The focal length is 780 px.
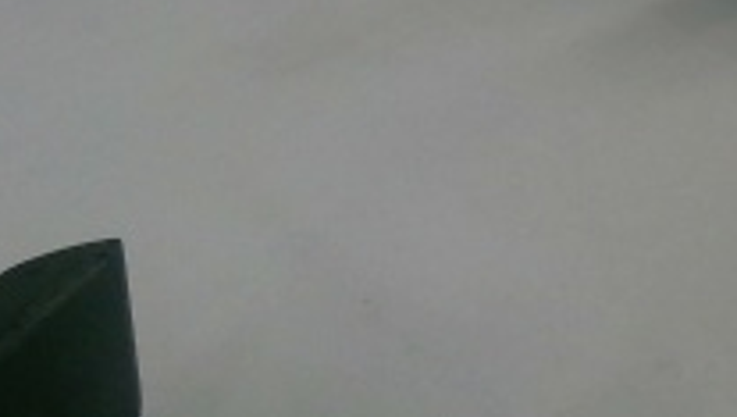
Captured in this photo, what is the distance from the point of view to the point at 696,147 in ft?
0.86

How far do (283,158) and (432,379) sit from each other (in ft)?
0.28

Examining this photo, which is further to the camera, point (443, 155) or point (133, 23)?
point (133, 23)

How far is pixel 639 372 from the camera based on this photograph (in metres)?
0.19

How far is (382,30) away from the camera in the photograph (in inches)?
11.64

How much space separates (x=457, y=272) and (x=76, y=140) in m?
0.12

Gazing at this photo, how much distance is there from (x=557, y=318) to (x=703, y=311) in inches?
1.74

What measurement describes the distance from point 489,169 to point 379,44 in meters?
0.07

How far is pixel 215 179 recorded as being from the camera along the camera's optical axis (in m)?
0.23

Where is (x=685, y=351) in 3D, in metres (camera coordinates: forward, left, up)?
(0.197, -0.084, -0.038)

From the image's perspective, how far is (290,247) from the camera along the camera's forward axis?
210mm

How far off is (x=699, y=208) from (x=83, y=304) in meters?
0.21

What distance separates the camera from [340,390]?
180 mm

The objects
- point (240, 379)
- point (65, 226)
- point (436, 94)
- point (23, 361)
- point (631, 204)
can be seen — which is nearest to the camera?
point (23, 361)

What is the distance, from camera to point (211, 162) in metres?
0.23

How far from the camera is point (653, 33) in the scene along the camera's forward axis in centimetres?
31.9

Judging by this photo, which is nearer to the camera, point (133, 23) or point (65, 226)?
point (65, 226)

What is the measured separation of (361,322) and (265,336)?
0.02 m

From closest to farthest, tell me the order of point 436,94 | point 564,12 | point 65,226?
point 65,226
point 436,94
point 564,12

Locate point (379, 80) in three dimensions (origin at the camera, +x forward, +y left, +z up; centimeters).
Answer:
(27.2, -0.4, 4.5)

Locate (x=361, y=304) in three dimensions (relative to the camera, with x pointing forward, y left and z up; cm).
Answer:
(19.8, 0.1, -2.5)

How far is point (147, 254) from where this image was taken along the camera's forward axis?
0.20 metres

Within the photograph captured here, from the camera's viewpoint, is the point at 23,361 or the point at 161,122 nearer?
the point at 23,361
